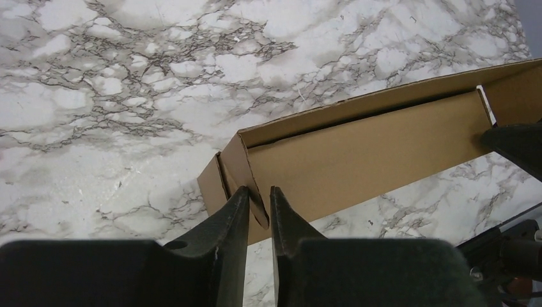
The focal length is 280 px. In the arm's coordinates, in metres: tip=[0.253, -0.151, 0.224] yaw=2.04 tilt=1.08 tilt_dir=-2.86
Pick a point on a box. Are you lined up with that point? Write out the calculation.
Box: pixel (345, 150)
Where the gripper would land if lowered straight down: (212, 200)
Gap right in the image ≈ 0.072 m
Gap up in the image ≈ 0.032 m
Image right, in the arm's axes = (cos(yaw), sin(yaw)) = (cos(2.04), sin(2.04)) = (-0.452, 0.892)
Image up, in the arm's axes = (-sin(yaw), cos(yaw)) = (-0.892, -0.452)
Move = gap right × image right + gap up × image up = 0.072 × (-0.452, 0.892) + 0.032 × (-0.892, -0.452) = (-0.061, 0.050) m
New position = tip + move = (0.253, -0.151) + (-0.061, 0.050) = (0.192, -0.101) m
Distance to move = √((-0.061)² + 0.050²) = 0.079 m
Lined up (within 0.02 m)? 0.079 ≥ 0.02, so no
